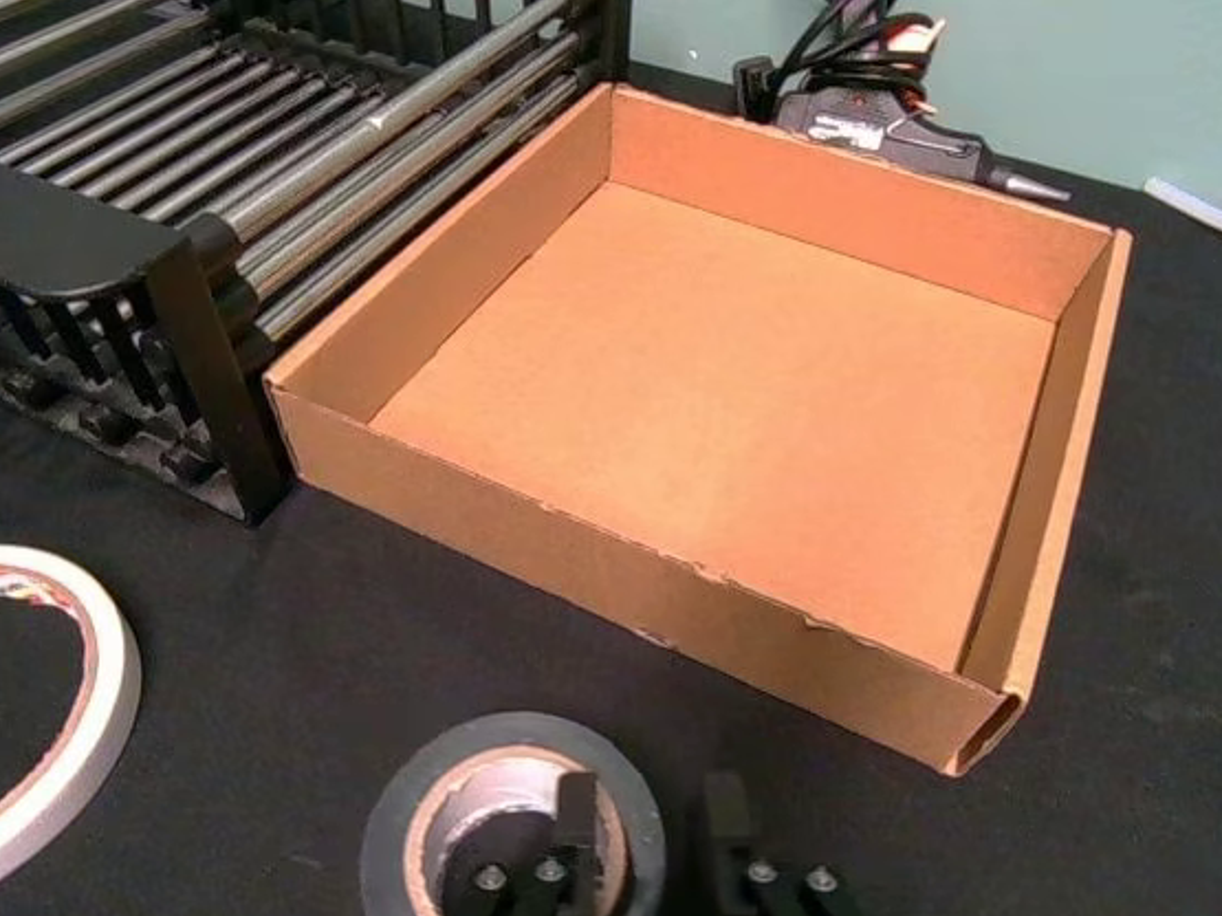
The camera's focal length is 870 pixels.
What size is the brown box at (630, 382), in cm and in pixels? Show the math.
Physical size ~ 19.9 cm
Edge pixels: (351, 299), (1071, 513)
Size in the image = sqrt((1071 - 351)**2 + (513 - 299)**2) = 751 px
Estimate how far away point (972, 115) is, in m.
0.390
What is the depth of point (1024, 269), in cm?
31.2
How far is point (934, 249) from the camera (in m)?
0.321
